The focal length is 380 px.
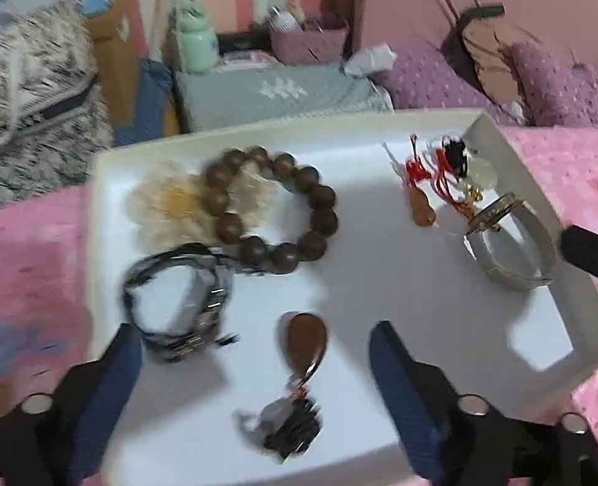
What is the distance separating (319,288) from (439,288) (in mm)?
82

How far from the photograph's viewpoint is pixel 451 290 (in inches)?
9.61

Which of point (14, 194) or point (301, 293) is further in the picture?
point (14, 194)

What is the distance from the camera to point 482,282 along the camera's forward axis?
0.819 feet

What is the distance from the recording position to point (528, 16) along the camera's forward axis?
911 millimetres

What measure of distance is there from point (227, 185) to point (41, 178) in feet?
1.699

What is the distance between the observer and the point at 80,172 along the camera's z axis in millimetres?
574

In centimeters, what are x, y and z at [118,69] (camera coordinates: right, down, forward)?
(-34.3, -33.8, 62.8)

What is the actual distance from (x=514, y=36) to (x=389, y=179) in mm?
952

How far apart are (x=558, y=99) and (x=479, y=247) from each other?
0.745 meters

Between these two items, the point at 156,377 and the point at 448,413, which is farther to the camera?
the point at 156,377

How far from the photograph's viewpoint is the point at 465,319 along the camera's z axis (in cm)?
23.3

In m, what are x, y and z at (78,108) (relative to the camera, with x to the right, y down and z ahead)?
(-0.340, -0.210, 0.501)

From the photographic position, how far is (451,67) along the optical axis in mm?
886

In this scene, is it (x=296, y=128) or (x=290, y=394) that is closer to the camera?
(x=290, y=394)

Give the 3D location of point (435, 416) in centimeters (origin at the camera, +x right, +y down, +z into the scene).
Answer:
(3.0, 3.7, 7.3)

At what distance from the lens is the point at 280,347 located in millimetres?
212

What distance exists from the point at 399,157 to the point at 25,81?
518 millimetres

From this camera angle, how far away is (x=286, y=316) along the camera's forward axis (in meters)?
0.223

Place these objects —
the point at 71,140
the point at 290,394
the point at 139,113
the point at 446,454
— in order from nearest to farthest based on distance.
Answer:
1. the point at 446,454
2. the point at 290,394
3. the point at 71,140
4. the point at 139,113

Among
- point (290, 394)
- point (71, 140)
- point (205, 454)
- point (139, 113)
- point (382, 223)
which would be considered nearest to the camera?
point (205, 454)

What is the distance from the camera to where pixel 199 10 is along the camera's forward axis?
2.546ft

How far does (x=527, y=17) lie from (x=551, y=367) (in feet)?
3.942
